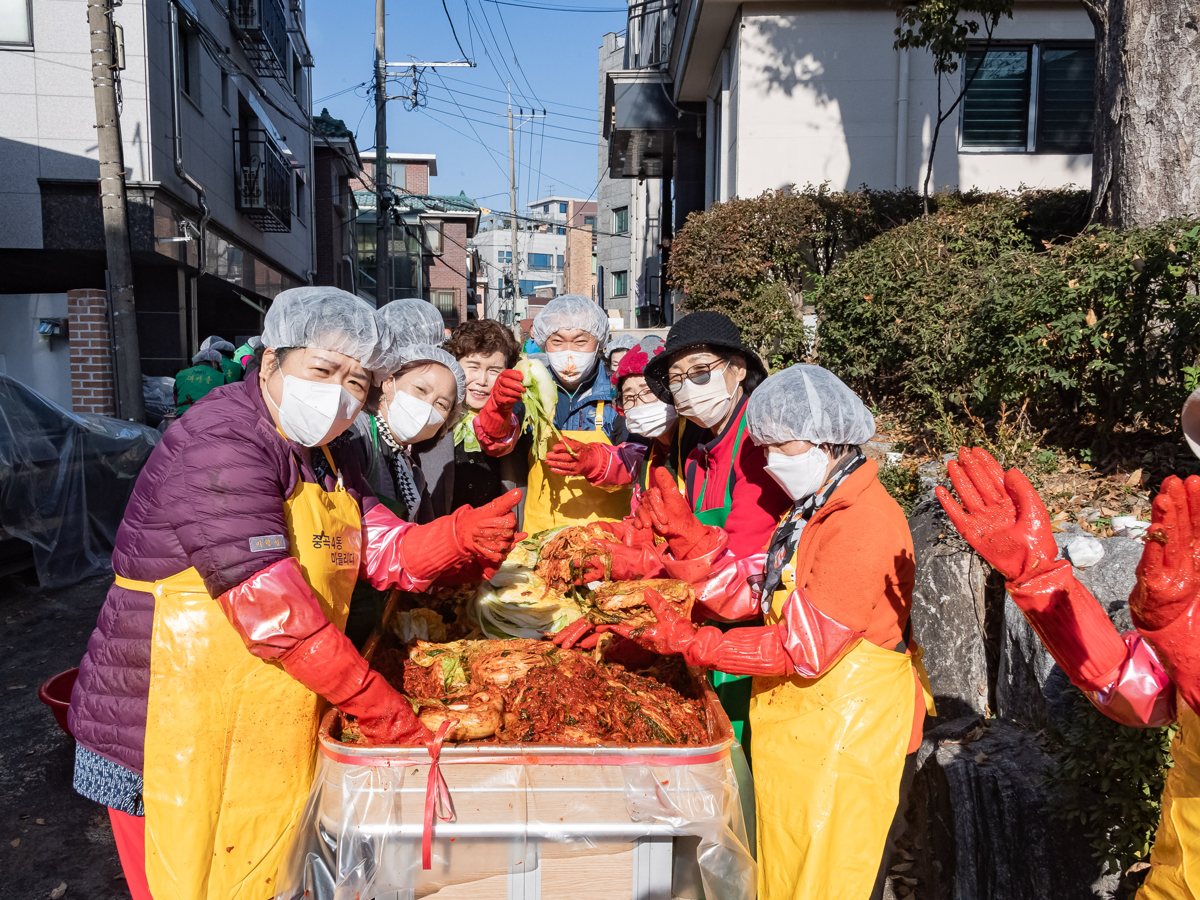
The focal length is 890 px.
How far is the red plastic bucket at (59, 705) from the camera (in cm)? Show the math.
Edge pixels: (75, 667), (68, 735)
Real span ≈ 31.8 cm
Span in pixels = sqrt((75 - 68)^2 + (735 - 667)^2) = 68 px
Depth = focal length * real span / span in pixels = 890 * 31.8 / 68 = 416.2 cm
